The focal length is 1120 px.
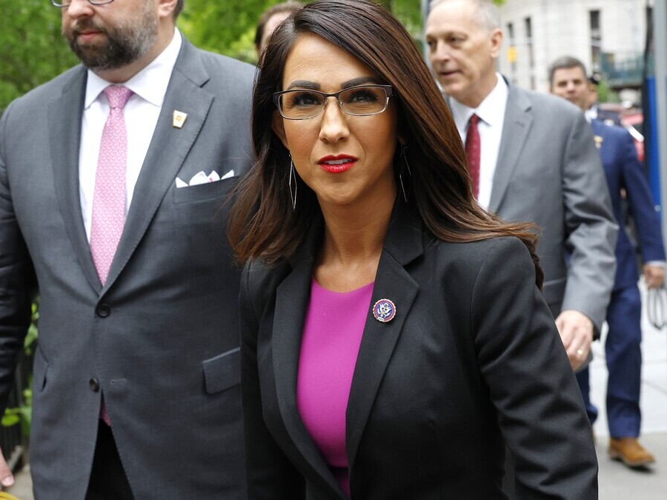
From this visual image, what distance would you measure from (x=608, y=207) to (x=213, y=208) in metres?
1.88

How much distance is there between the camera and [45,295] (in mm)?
3145

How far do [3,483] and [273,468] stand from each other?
1030 mm

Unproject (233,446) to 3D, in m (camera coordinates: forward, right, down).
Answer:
(3.13, -0.28, 0.55)

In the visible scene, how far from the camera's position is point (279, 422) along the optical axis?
7.44 feet

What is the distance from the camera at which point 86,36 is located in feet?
10.3

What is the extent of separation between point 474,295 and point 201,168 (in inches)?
49.3

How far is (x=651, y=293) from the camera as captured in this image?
12147 mm

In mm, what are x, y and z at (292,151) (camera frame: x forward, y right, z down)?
(2299, -84, -202)

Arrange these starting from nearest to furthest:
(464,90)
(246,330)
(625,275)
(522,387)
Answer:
(522,387) < (246,330) < (464,90) < (625,275)

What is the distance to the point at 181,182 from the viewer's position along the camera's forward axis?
3.07 metres

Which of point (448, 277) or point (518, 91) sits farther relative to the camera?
point (518, 91)

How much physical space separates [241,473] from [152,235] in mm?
721

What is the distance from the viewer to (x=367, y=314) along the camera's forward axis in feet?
7.18

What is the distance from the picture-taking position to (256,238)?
8.20 ft

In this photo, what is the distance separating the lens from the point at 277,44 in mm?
2336

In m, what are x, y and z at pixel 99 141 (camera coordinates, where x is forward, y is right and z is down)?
(3.19, -0.67, -0.31)

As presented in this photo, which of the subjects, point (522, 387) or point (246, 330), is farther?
point (246, 330)

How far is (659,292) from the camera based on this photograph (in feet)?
27.6

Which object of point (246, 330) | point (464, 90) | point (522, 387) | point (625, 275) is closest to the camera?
point (522, 387)

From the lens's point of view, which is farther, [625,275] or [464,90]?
[625,275]

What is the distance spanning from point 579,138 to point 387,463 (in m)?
2.53

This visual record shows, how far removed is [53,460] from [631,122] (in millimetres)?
27080
